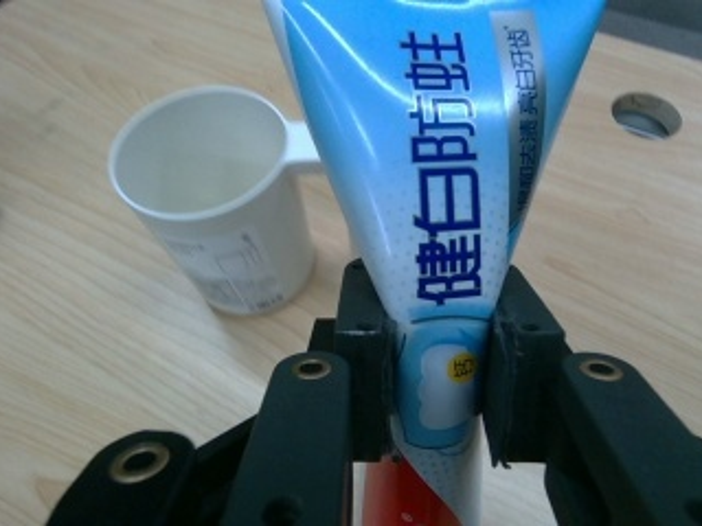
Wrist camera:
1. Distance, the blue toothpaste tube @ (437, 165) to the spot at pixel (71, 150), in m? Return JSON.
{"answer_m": 0.356}
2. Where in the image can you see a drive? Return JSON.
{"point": null}
